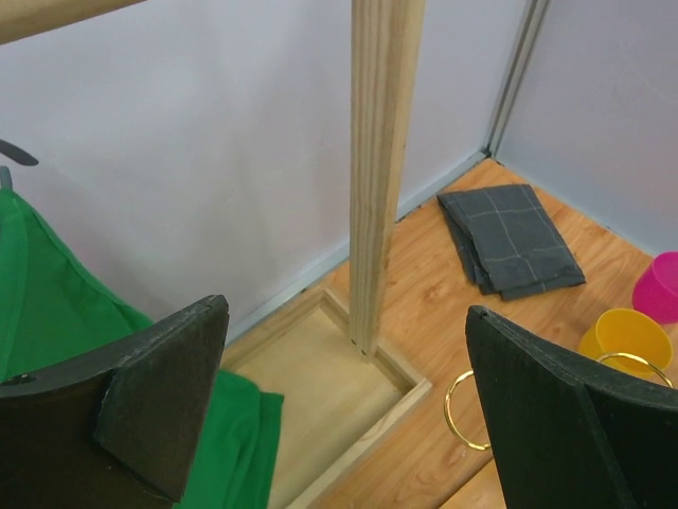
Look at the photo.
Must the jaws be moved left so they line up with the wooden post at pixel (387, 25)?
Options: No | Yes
No

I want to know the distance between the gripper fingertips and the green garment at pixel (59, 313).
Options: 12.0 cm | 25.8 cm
25.8 cm

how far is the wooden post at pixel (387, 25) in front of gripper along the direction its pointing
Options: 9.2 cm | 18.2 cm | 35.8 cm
18.2 cm

